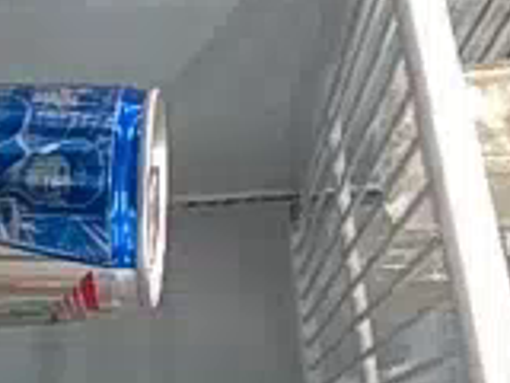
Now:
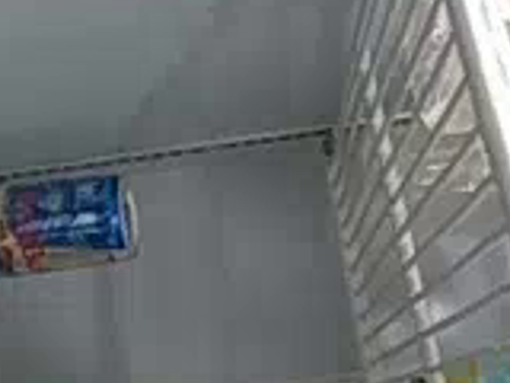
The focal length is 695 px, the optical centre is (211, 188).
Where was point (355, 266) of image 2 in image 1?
[312, 341]
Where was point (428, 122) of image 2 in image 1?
[392, 214]
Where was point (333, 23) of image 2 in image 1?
[305, 94]
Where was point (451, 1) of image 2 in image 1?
[418, 103]
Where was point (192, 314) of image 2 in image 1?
[142, 376]
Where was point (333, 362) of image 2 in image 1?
out of view
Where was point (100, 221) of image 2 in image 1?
hidden
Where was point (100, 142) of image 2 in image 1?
hidden
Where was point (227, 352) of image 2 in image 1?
out of view
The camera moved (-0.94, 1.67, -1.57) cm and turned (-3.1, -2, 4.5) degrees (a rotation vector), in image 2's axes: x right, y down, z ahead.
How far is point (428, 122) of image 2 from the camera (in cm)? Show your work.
Match in image 1: (392, 214)
Lens distortion: small
Corrected for the turn = (392, 214) rotated by (3.1, 2, -4.5) degrees = (418, 161)
Shift in y = 161 - 122 = 39 px
Pixels from centre = 161 - 188 = -27 px
Depth = (focal length * move down - pixels from centre * move ahead) / shift = (695 * 1.67 - (-27) * (-1.57)) / 39 = (1160.65 - 42.39) / 39 = 1118.26 / 39 = 28.7 cm
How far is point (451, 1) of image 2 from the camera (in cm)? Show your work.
Match in image 1: (418, 103)
Lens distortion: small
Corrected for the turn = (418, 103) rotated by (3.1, 2, -4.5) degrees = (438, 46)
Shift in y = 46 - 1 = 45 px
Pixels from centre = 46 - 188 = -142 px
Depth = (focal length * move down - pixels from centre * move ahead) / shift = (695 * 1.67 - (-142) * (-1.57)) / 45 = (1160.65 - 222.94) / 45 = 937.71 / 45 = 20.8 cm
